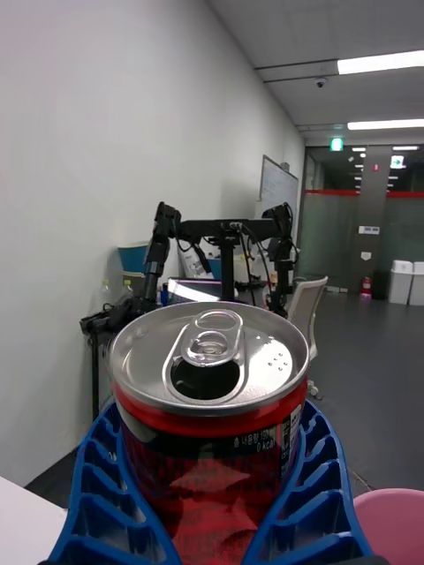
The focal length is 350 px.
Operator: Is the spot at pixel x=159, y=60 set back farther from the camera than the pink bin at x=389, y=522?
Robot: Yep
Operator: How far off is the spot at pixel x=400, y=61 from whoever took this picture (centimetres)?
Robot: Approx. 335 centimetres
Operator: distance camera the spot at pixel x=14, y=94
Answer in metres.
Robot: Approx. 1.28 metres
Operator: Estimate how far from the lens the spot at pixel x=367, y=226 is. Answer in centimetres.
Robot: Approx. 609 centimetres
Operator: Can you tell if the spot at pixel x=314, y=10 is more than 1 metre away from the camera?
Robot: Yep
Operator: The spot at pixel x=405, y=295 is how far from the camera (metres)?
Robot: Approx. 5.78 metres
